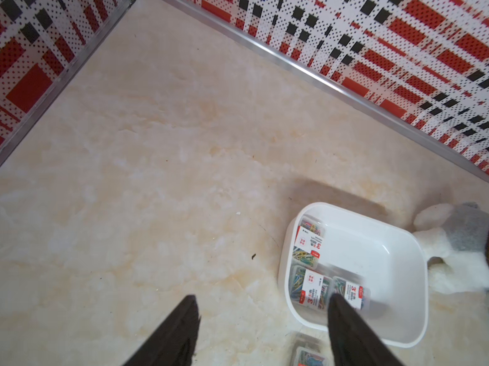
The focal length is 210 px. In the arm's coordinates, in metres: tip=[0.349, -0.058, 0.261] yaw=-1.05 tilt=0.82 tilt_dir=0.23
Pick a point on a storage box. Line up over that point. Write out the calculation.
Storage box: pixel (381, 260)
Where the gripper would land: (214, 271)
Offset right in the image ≈ 0.312 m
Offset up in the image ≈ 0.014 m
Image right, in the arm's axes = (cos(yaw), sin(yaw)) = (cos(-1.05), sin(-1.05)) = (0.498, -0.867)
Image up, in the arm's axes = (-sin(yaw), cos(yaw)) = (0.867, 0.498)
Move = offset right · image right + offset up · image up = 0.312 · (0.498, -0.867) + 0.014 · (0.867, 0.498) = (0.168, -0.264) m
Target = tip + move = (0.349, -0.058) + (0.168, -0.264) = (0.517, -0.322) m
Distance to move = √(0.168² + (-0.264)²) = 0.313 m
Lined up before moving (within 0.02 m)? 0.313 ≥ 0.02, so no
